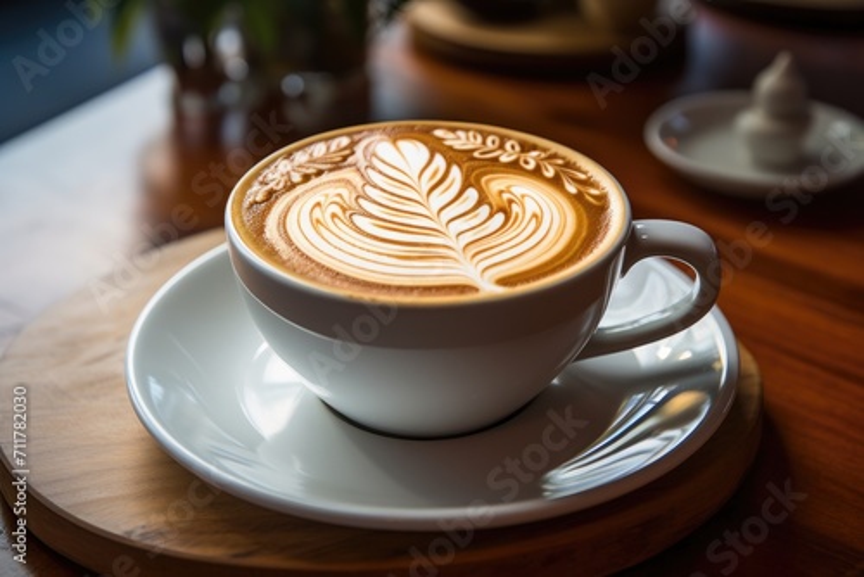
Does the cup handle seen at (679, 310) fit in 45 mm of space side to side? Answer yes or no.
yes
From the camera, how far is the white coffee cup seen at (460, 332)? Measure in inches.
That's 16.0 in.
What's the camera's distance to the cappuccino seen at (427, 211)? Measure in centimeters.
Roughly 44.9 cm from the viewpoint.
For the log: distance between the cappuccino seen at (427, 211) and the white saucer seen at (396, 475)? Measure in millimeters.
My estimate is 72 mm.
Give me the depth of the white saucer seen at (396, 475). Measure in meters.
The camera is 0.422 m from the white saucer seen at (396, 475).
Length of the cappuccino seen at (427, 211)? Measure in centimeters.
About 10.2 cm, I think.
